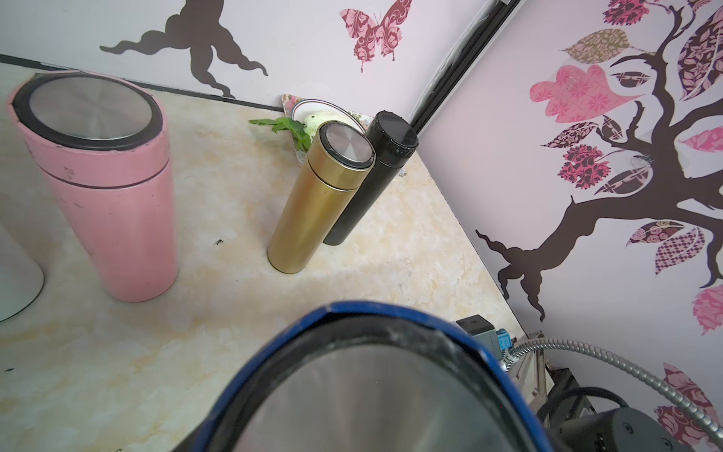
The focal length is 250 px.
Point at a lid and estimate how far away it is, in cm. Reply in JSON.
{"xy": [392, 138], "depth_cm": 28.7}
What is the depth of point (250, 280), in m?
0.346
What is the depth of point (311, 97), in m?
0.631
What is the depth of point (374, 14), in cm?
54.9
